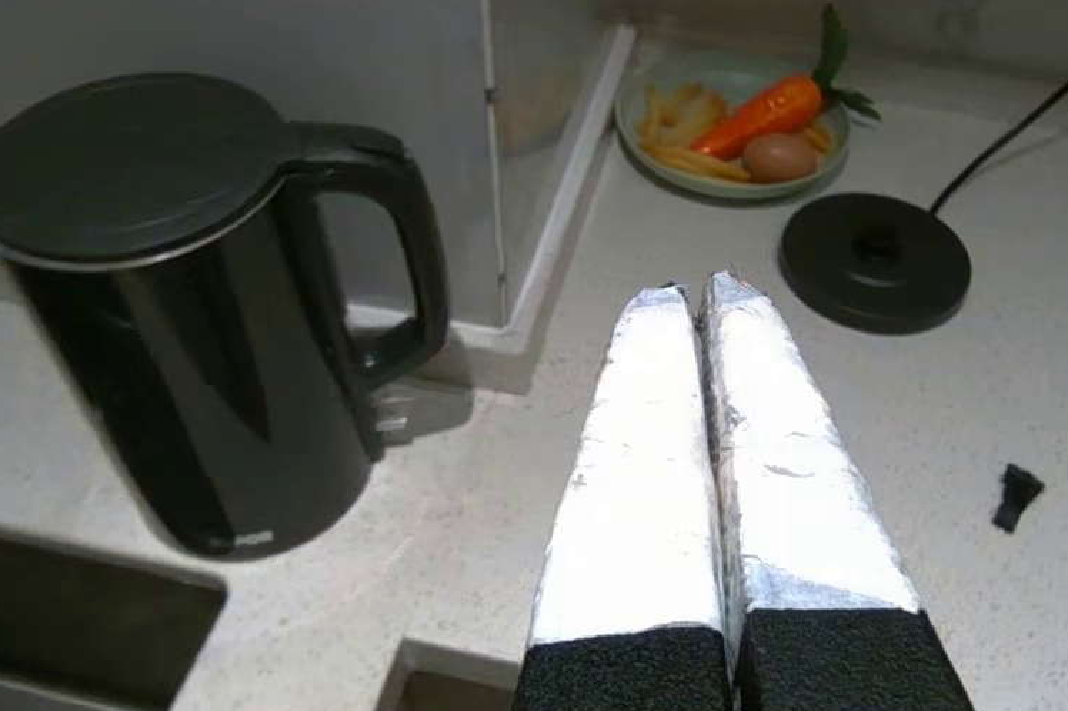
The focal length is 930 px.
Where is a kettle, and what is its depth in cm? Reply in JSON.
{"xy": [143, 189], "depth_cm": 37.2}
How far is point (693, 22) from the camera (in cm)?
84.2
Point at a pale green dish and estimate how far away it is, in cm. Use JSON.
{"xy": [733, 74], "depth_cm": 83.4}
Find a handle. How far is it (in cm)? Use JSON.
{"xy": [353, 156], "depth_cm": 40.1}
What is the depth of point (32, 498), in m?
0.53
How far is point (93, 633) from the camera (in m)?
0.60
